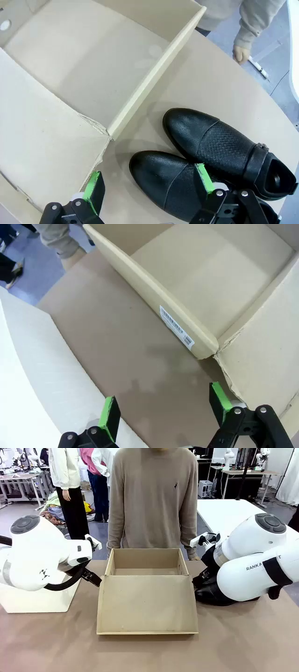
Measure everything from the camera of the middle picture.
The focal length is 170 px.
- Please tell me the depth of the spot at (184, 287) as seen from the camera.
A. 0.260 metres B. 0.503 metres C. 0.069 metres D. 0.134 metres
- A
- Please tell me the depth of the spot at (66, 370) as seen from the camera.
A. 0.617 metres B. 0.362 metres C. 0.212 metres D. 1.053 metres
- C
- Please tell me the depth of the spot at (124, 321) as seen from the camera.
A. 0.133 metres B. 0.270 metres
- B
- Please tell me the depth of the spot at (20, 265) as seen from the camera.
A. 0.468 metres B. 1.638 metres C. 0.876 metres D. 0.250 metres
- B
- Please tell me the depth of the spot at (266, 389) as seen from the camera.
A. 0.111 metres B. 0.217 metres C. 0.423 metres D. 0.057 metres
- B
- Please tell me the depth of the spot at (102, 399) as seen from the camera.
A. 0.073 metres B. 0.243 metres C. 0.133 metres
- B
